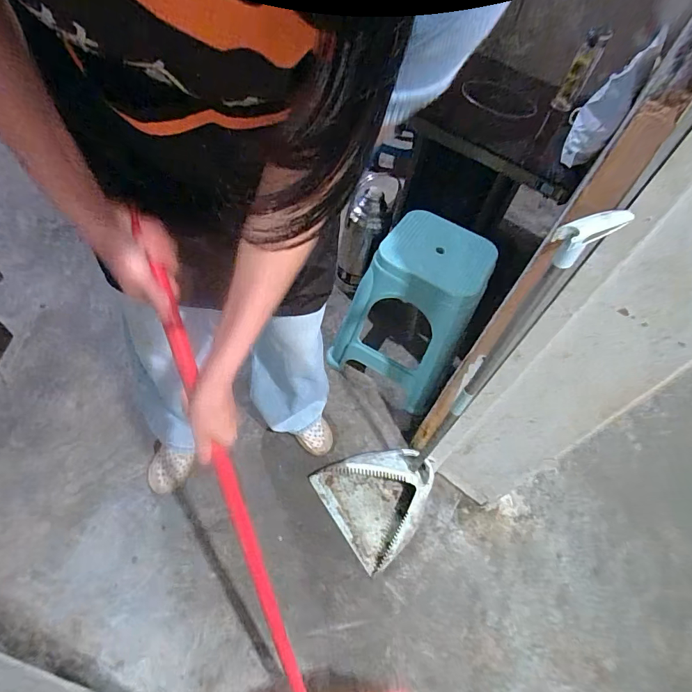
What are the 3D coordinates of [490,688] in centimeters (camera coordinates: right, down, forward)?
(30.8, 73.2, 88.7)

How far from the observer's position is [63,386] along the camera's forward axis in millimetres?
1151

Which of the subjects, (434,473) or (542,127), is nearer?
(434,473)

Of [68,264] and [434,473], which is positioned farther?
[68,264]

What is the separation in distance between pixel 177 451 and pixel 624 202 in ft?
3.289

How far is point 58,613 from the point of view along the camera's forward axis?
0.839 metres

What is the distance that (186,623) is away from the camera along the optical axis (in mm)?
868

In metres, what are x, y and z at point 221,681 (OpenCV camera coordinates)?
(-0.244, 0.659, 0.816)

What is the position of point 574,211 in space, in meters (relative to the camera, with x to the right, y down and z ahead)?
(0.319, -0.188, 0.579)

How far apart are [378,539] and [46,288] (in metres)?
1.236

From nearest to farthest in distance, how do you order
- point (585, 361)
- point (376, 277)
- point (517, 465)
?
1. point (585, 361)
2. point (517, 465)
3. point (376, 277)

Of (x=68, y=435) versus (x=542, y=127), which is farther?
(x=542, y=127)

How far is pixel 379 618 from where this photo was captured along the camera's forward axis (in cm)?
93.2

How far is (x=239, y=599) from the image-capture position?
0.908 m

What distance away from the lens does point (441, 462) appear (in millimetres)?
1095

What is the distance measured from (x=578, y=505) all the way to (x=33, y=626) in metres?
1.344

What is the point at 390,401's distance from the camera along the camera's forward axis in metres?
1.311

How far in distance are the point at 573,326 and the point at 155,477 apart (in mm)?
970

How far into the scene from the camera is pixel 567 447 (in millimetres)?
836

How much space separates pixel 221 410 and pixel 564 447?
694 millimetres

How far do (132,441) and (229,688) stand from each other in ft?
1.972

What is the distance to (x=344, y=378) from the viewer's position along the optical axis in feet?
4.248

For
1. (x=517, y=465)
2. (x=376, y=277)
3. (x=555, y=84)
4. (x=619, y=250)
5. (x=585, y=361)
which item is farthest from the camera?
(x=555, y=84)
